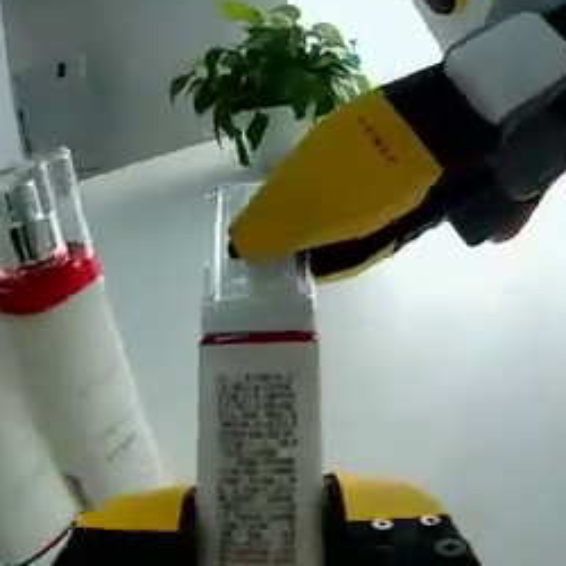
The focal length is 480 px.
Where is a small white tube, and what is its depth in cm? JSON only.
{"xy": [261, 456], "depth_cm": 9.7}
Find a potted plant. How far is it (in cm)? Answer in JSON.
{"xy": [286, 75], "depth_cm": 82.1}
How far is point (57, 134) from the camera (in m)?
3.245
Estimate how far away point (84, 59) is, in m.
2.958
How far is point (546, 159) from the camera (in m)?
0.109
